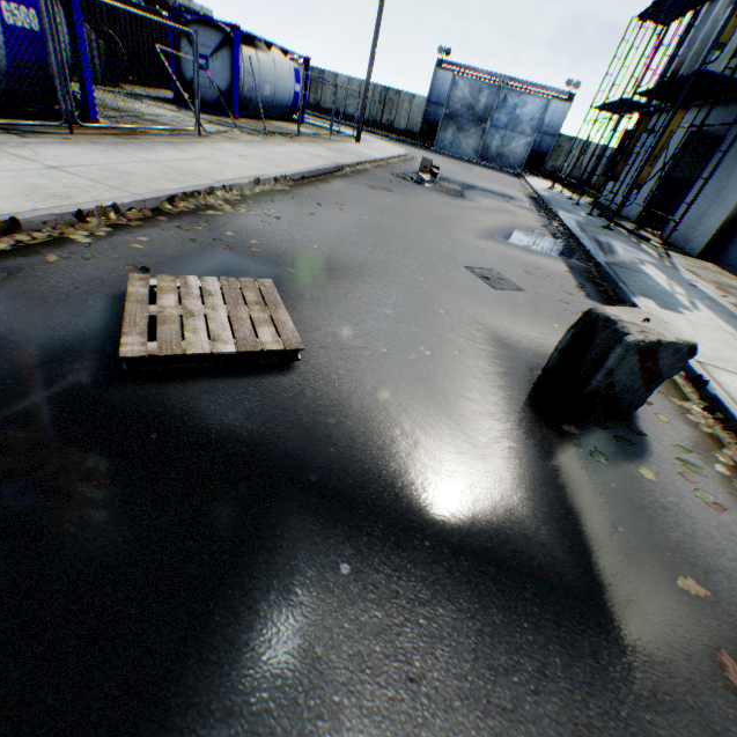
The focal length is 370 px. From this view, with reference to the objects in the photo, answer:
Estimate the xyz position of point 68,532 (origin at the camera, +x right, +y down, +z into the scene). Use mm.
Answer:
(-1405, 770, 1737)

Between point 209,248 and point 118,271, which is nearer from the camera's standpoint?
point 118,271

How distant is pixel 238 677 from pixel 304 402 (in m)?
1.67

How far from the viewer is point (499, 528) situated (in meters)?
2.30

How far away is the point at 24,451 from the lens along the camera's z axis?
6.58 ft

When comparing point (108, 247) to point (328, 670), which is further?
point (108, 247)

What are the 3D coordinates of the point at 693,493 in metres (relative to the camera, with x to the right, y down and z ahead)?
(2.59, 0.99, 2.95)

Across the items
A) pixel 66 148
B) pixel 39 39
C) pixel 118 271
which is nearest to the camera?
pixel 118 271

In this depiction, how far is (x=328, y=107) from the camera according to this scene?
34.8m

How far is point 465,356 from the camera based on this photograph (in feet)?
13.0

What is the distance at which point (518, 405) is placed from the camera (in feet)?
11.3

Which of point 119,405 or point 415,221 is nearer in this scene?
point 119,405

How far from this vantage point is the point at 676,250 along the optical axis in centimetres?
1336

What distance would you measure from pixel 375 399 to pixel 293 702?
1939mm

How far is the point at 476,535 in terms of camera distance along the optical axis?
2221mm

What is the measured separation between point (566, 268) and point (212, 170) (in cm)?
771

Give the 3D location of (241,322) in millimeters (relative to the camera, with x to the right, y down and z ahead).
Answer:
(-1103, -403, 3211)

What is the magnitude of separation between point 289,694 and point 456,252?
23.2ft

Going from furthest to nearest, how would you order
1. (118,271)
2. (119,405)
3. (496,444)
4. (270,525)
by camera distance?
(118,271), (496,444), (119,405), (270,525)

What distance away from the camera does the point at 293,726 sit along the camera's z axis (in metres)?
1.38

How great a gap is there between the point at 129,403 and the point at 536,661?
2717mm

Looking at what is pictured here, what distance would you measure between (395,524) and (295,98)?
23246mm

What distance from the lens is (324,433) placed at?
261cm
